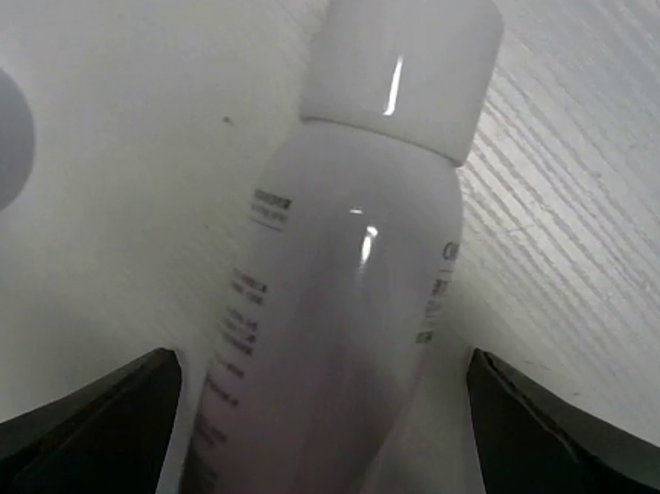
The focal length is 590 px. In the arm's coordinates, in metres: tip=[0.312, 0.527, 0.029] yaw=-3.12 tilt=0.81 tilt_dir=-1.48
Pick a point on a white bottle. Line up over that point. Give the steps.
White bottle: at (342, 275)
Going straight down, the gripper lands at: (322, 366)
Gap right in the picture ~ 0.009 m
Gap up in the picture ~ 0.025 m
Picture right, in the arm's axes = (cos(yaw), sin(yaw)) = (cos(-3.12), sin(-3.12)) = (-1.000, -0.022)
Picture up, in the arm's axes = (-sin(yaw), cos(yaw)) = (0.022, -1.000)
Move = gap right * picture right + gap up * picture up = 0.009 * (-1.000, -0.022) + 0.025 * (0.022, -1.000) = (-0.008, -0.025) m
Goal = tip + move = (0.312, 0.527) + (-0.008, -0.025) = (0.304, 0.502) m
Distance to move = sqrt((-0.008)**2 + (-0.025)**2) = 0.026 m
Lined up to begin with (within 0.02 m)? 0.026 >= 0.02, so no
